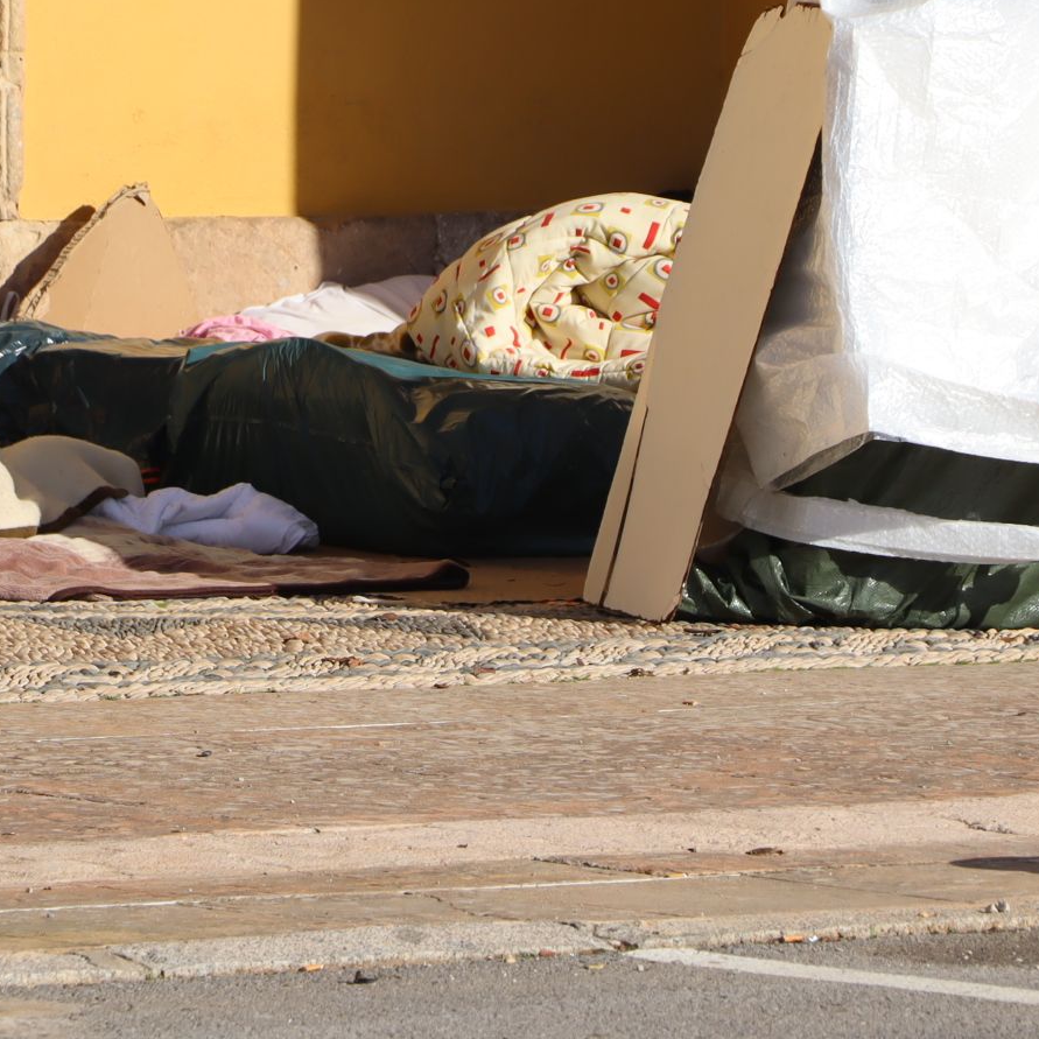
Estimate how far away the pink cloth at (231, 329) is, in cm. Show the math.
Opposite edges: (178, 335), (299, 335)
Physical size ≈ 37.4 cm
Apparent size = 299 − 178 = 121 px
Focal length ≈ 7820 px
Depth = focal length × physical size / apparent size = 7820 × 37.4 / 121 = 2417.1 cm
